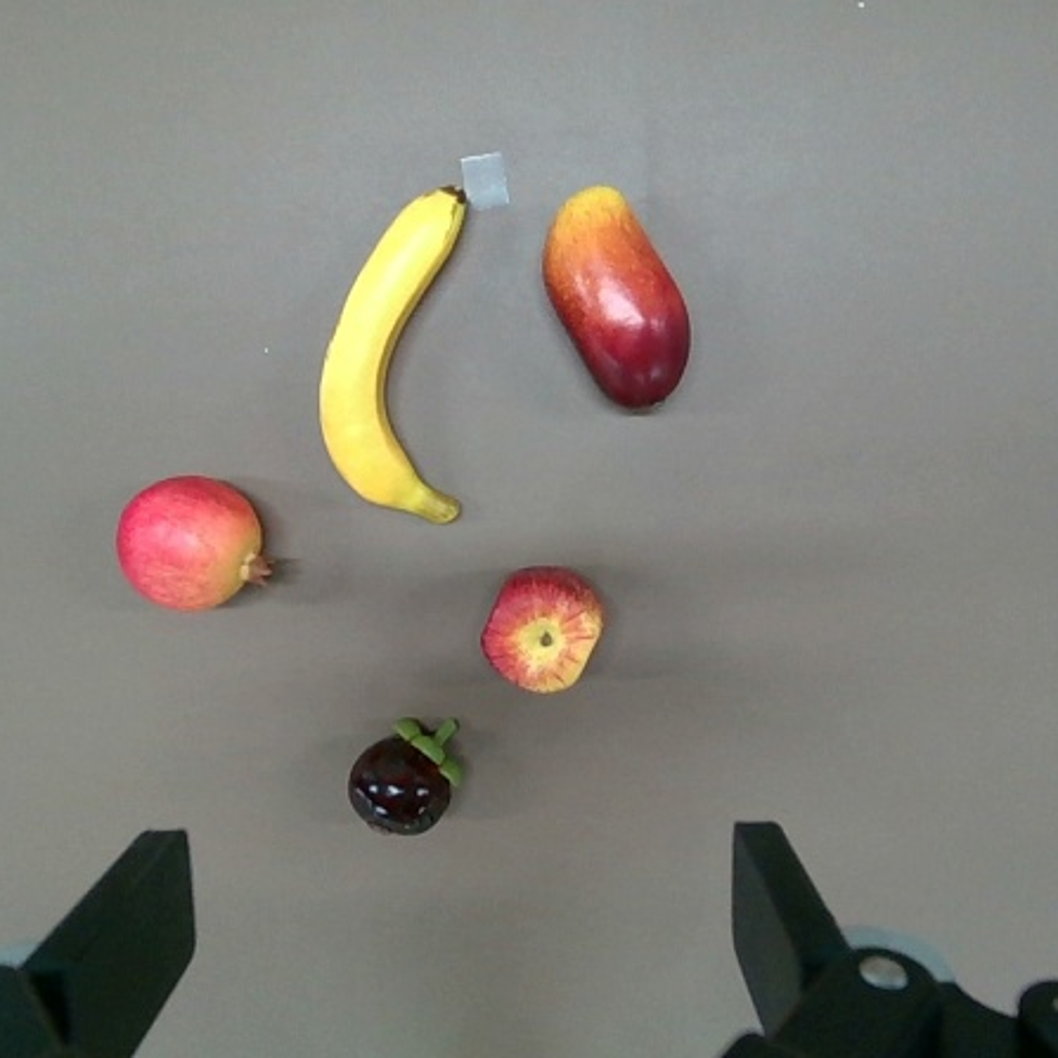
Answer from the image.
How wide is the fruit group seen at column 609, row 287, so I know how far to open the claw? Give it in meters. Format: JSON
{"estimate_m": 0.061}
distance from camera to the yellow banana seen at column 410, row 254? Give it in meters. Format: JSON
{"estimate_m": 0.502}
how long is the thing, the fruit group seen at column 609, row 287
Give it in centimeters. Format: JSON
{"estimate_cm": 11.5}
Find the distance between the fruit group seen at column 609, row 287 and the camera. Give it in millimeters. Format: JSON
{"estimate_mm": 478}
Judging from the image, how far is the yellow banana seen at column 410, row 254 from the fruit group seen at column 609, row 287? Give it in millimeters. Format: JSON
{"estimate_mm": 112}
